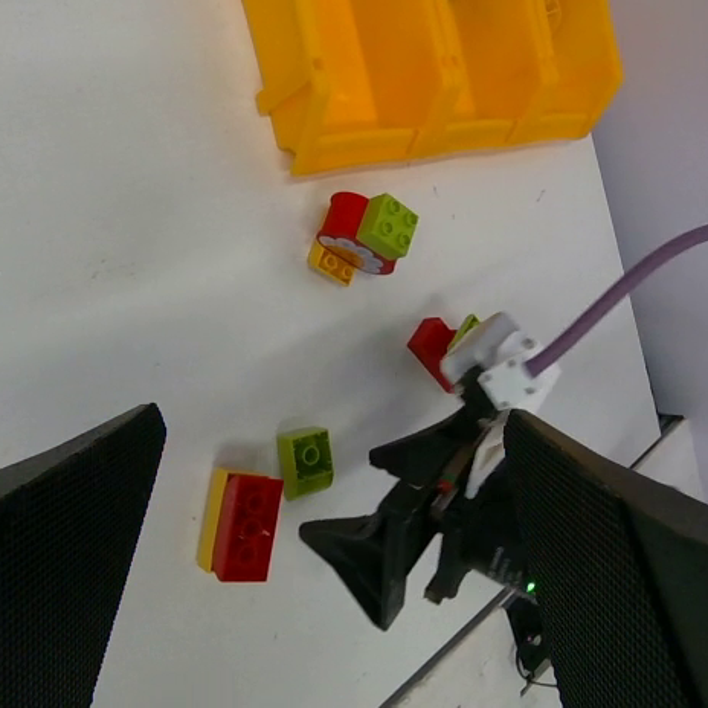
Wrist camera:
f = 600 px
1. With respect to the lime green brick at (389, 223), does the small red plastic brick at (251, 505) appear down or up in the frame?
Down
2. The lime green brick at (389, 223) is the goal: which vertical direction on screen gets the lego at (304, 447) there?
Up
3. The small red plastic brick at (251, 505) stays where it is. Does the lime green brick at (389, 223) need to be moved left or right to reach it?
Left
4. Is the lime green brick at (389, 223) less broad than 0.016 m? Return a boolean.
False
5. width of the small red plastic brick at (251, 505) less than 0.02 m? Return a boolean.
False
